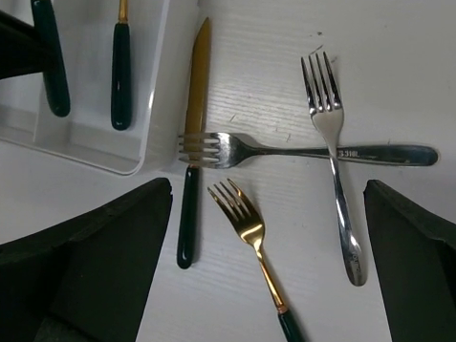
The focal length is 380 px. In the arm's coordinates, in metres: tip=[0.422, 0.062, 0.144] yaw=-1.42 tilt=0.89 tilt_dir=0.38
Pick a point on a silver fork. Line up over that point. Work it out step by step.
Silver fork: at (326, 111)
Spot straight below the gripper: (321, 164)
Gap right in the image ≈ 0.003 m
Gap up in the image ≈ 0.038 m
Image right, in the arm's axes = (cos(yaw), sin(yaw)) = (cos(-1.42), sin(-1.42)) = (0.150, -0.989)
Image up, in the arm's axes = (-sin(yaw), cos(yaw)) = (0.989, 0.150)
Move = gap right × image right + gap up × image up = 0.003 × (0.150, -0.989) + 0.038 × (0.989, 0.150) = (0.038, 0.003) m
New position = tip + move = (0.422, 0.062) + (0.038, 0.003) = (0.460, 0.065) m
Length of the move = √(0.038² + 0.003²) = 0.038 m
Lined up before the move (within 0.02 m)? 0.038 ≥ 0.02, so no
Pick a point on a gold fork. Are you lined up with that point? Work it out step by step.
Gold fork: at (237, 206)
Spot straight below the gripper: (321, 164)
Gap right in the image ≈ -0.065 m
Gap up in the image ≈ -0.035 m
Image right, in the arm's axes = (cos(yaw), sin(yaw)) = (cos(-1.42), sin(-1.42)) = (0.150, -0.989)
Image up, in the arm's axes = (-sin(yaw), cos(yaw)) = (0.989, 0.150)
Move = gap right × image right + gap up × image up = -0.065 × (0.150, -0.989) + (-0.035) × (0.989, 0.150) = (-0.044, 0.059) m
New position = tip + move = (0.422, 0.062) + (-0.044, 0.059) = (0.378, 0.121) m
Length of the move = √((-0.044)² + 0.059²) = 0.074 m
Lined up (within 0.02 m)? 0.074 ≥ 0.02, so no
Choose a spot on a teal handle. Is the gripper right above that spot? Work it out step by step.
Teal handle: at (186, 243)
Spot straight below the gripper: (321, 164)
Gap right in the image ≈ -0.105 m
Gap up in the image ≈ -0.064 m
Image right, in the arm's axes = (cos(yaw), sin(yaw)) = (cos(-1.42), sin(-1.42)) = (0.150, -0.989)
Image up, in the arm's axes = (-sin(yaw), cos(yaw)) = (0.989, 0.150)
Move = gap right × image right + gap up × image up = -0.105 × (0.150, -0.989) + (-0.064) × (0.989, 0.150) = (-0.079, 0.094) m
New position = tip + move = (0.422, 0.062) + (-0.079, 0.094) = (0.343, 0.156) m
Length of the move = √((-0.079)² + 0.094²) = 0.123 m
Lined up (within 0.02 m)? 0.123 ≥ 0.02, so no
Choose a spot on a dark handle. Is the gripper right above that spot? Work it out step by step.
Dark handle: at (120, 73)
Spot straight below the gripper: (321, 164)
Gap right in the image ≈ -0.155 m
Gap up in the image ≈ 0.068 m
Image right, in the arm's axes = (cos(yaw), sin(yaw)) = (cos(-1.42), sin(-1.42)) = (0.150, -0.989)
Image up, in the arm's axes = (-sin(yaw), cos(yaw)) = (0.989, 0.150)
Move = gap right × image right + gap up × image up = -0.155 × (0.150, -0.989) + 0.068 × (0.989, 0.150) = (0.044, 0.163) m
New position = tip + move = (0.422, 0.062) + (0.044, 0.163) = (0.466, 0.225) m
Length of the move = √(0.044² + 0.163²) = 0.169 m
Lined up (within 0.02 m)? 0.169 ≥ 0.02, so no
